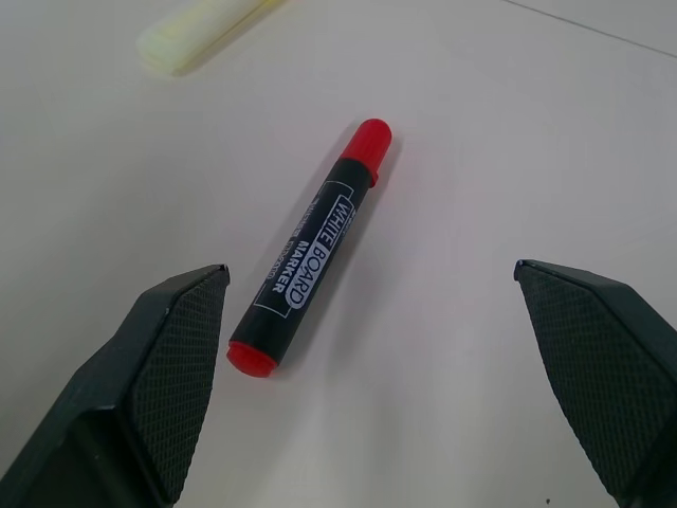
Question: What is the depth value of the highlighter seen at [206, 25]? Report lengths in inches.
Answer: 9.3 inches, roughly.

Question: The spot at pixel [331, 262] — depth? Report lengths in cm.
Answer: That's 17.5 centimeters.

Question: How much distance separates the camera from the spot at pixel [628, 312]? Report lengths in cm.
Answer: That's 6.8 centimeters.

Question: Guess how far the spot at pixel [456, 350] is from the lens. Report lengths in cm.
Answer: Roughly 15.7 centimeters.

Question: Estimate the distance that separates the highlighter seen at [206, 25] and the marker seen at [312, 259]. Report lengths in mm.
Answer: Estimated: 167 millimeters.

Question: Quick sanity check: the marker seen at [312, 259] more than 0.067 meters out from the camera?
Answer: Yes.

